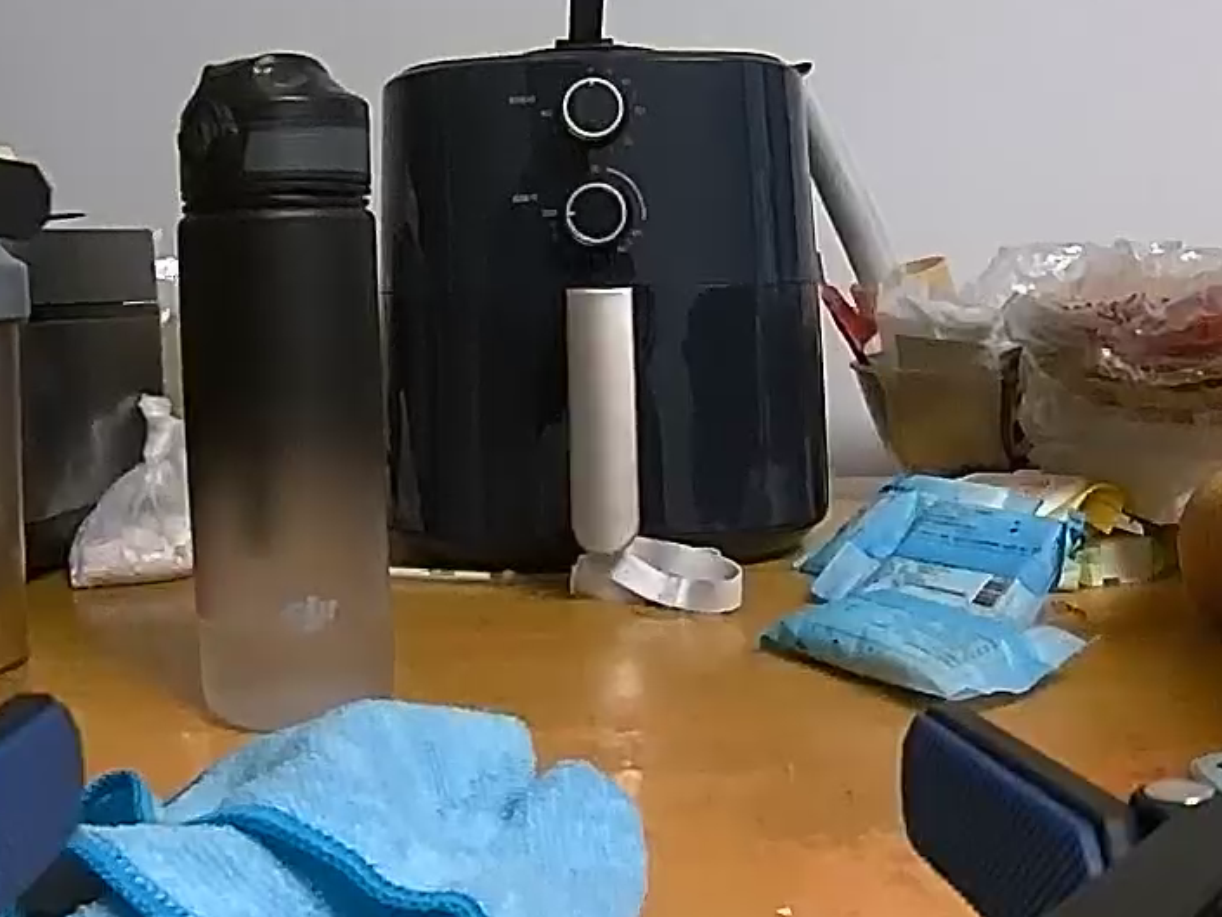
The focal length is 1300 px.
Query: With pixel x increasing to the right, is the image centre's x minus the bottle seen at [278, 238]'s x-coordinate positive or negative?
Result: positive
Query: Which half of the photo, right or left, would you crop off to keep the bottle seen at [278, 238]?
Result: right
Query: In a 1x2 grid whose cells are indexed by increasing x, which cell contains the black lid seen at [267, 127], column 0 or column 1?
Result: column 0
